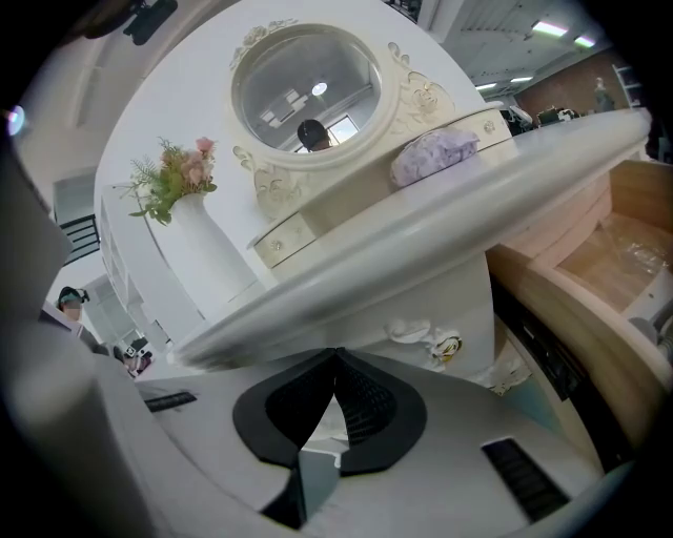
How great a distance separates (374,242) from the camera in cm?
6.2

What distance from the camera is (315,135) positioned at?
0.373 metres

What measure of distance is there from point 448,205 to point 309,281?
66 millimetres

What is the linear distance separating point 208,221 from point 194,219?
30 millimetres

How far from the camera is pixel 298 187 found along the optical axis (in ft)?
1.381

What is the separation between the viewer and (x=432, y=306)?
3.25 inches

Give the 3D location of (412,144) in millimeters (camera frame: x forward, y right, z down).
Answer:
(222, 132, -219)

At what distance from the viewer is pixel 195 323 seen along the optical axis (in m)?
0.735

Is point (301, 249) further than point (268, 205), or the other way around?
point (268, 205)

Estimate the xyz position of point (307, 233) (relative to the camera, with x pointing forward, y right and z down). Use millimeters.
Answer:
(360, -70, -81)

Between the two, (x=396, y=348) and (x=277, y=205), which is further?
(x=277, y=205)

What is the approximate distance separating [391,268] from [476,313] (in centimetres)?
7.4

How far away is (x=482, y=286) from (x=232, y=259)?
0.356m

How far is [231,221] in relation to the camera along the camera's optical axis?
50.4 centimetres

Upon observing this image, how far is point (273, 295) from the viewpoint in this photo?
78mm

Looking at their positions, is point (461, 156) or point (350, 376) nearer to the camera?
point (350, 376)

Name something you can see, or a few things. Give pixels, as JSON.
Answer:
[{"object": "carved knob", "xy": [448, 348]}, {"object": "drawer", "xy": [599, 277]}]

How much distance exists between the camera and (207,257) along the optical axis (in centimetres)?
25.5
